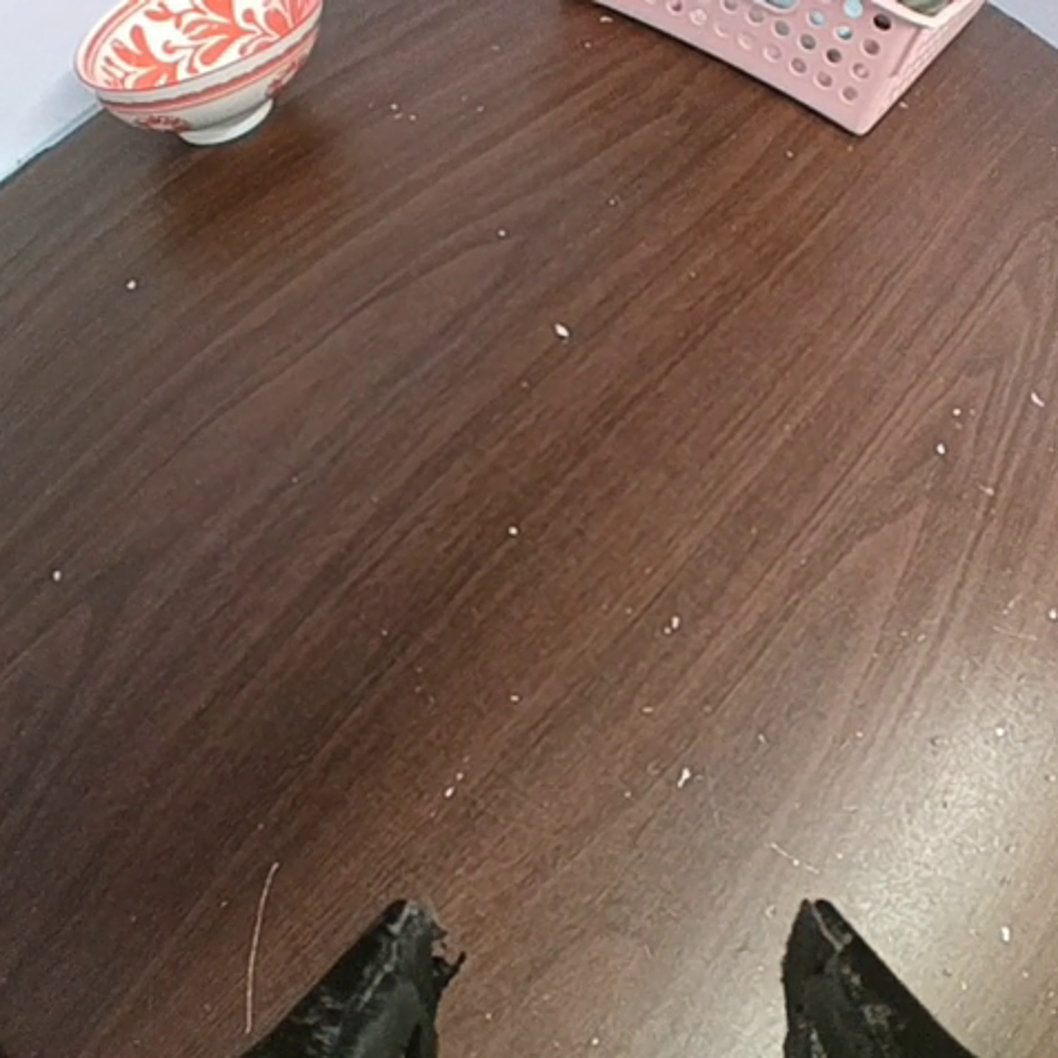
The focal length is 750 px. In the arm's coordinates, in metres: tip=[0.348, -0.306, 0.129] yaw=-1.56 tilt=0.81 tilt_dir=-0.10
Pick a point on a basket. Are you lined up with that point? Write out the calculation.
Basket: at (845, 56)
Going straight down, the gripper lands at: (561, 887)
Offset right in the picture ≈ 0.119 m
Offset up in the picture ≈ 0.339 m
Picture right, in the arm's axes = (cos(yaw), sin(yaw)) = (cos(-1.56), sin(-1.56)) = (0.011, -1.000)
Picture up, in the arm's axes = (-sin(yaw), cos(yaw)) = (1.000, 0.011)
Move = offset right × picture right + offset up × picture up = 0.119 × (0.011, -1.000) + 0.339 × (1.000, 0.011) = (0.340, -0.115) m
New position = tip + move = (0.348, -0.306) + (0.340, -0.115) = (0.688, -0.421) m
Length of the move = √(0.340² + (-0.115)²) = 0.359 m
Lined up (within 0.02 m)? 0.359 ≥ 0.02, so no
